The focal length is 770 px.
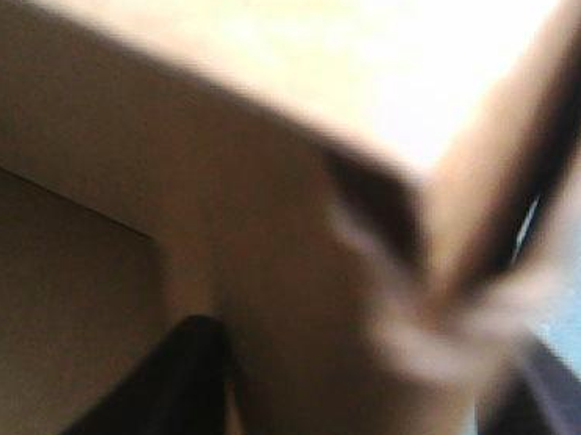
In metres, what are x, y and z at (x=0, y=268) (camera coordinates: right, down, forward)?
(-0.088, 0.015, 0.245)

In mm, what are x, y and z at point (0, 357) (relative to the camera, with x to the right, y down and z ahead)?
(-82, 39, 230)

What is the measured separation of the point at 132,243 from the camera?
0.820 ft

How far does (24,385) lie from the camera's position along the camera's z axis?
0.226 metres

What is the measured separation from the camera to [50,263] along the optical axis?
0.246 meters

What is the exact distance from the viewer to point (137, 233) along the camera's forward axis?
25.1cm

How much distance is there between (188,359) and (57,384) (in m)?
0.135

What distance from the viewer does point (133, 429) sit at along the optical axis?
88 mm

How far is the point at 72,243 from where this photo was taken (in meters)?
0.250

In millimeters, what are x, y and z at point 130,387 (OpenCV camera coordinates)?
(-19, 21, 97)

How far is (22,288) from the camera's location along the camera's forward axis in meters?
0.242

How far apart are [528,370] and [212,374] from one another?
43 millimetres

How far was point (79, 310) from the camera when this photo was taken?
0.779 ft

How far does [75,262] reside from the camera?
0.247 metres
